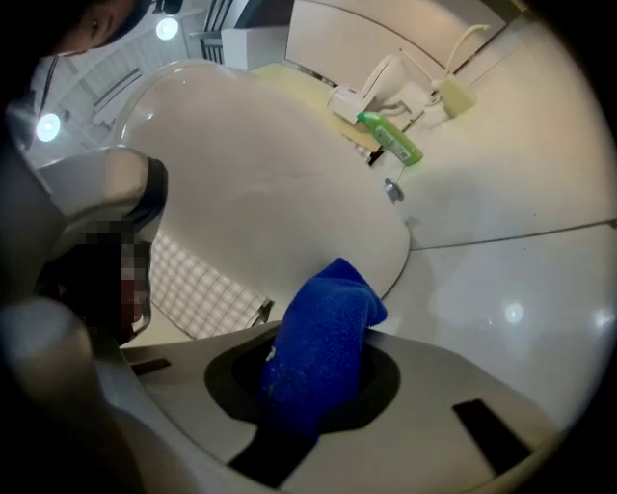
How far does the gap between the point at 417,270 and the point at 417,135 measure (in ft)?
2.38

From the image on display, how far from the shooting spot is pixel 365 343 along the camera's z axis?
6.3cm

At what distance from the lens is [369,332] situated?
0.242ft

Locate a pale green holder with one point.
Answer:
(453, 97)

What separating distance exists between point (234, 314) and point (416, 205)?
93.7 cm

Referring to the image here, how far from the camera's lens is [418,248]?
186mm

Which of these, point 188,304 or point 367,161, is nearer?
point 188,304

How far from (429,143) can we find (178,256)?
4.212 feet

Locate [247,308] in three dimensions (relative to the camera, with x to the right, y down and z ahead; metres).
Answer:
(-0.349, 0.337, 0.741)

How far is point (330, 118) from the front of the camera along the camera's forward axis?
39.76 inches

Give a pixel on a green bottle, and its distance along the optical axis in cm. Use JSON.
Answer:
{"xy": [390, 138], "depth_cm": 33.0}

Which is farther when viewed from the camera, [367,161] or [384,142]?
[367,161]

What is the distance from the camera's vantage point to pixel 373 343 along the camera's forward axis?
6.1cm

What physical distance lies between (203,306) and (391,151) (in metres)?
1.15

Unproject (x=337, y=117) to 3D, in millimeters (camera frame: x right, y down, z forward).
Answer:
(247, -1156, 1025)

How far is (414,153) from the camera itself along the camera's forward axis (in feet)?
1.07

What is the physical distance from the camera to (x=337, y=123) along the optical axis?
1017 mm

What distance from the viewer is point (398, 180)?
1.306ft

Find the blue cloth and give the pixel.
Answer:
[318,348]

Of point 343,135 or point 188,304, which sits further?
point 343,135
